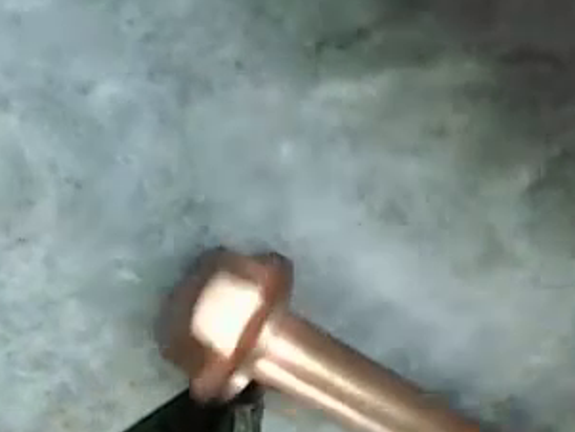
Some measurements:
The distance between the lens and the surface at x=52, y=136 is 10.6 cm.
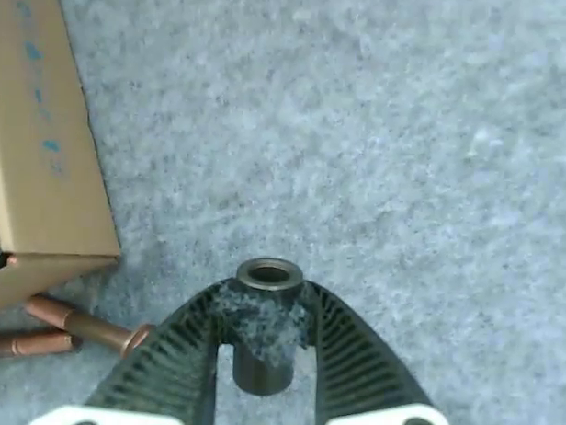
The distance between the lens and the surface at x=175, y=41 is 19.0 cm.
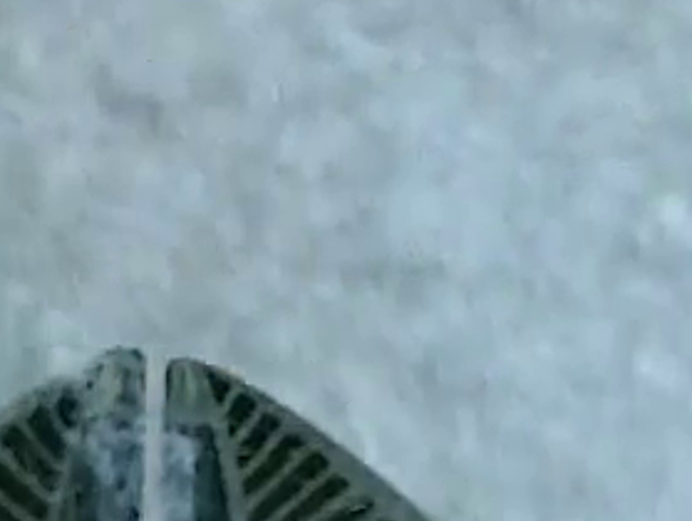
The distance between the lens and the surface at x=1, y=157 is 19.9 cm.
